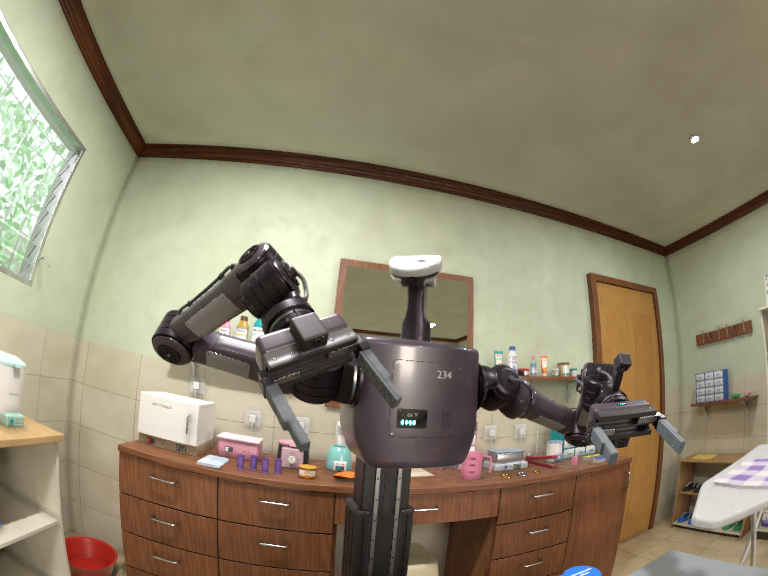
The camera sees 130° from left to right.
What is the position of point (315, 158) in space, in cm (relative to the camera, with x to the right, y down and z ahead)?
(-42.9, -81.1, 199.4)

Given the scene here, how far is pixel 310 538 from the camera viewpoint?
1028mm

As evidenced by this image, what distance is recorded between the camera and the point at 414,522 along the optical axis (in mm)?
1120

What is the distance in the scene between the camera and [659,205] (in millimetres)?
1969

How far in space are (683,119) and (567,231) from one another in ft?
4.148

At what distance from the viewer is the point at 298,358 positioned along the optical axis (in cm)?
34.7

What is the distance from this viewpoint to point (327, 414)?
163.3 cm

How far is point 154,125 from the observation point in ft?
5.344

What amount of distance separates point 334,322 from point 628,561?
266.8 centimetres

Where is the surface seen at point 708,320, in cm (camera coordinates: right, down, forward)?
(284.3, 28.5, 199.8)

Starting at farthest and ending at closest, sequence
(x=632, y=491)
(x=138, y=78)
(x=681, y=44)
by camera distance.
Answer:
(x=632, y=491) > (x=138, y=78) > (x=681, y=44)

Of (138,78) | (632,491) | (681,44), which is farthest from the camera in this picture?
(632,491)

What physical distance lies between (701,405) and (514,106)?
270.7 centimetres

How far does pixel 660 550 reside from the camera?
130.8 cm

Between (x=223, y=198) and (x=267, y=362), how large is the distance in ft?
6.074

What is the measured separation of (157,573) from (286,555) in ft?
1.988

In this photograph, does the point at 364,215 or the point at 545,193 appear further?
the point at 545,193

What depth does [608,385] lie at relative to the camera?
1.644ft

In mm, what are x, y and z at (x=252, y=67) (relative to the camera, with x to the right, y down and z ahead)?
(-635, -1065, 1314)

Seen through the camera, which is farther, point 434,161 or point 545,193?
point 545,193

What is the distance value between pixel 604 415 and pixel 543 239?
6.793ft

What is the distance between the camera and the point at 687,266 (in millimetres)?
2291

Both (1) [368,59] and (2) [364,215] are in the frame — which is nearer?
(1) [368,59]
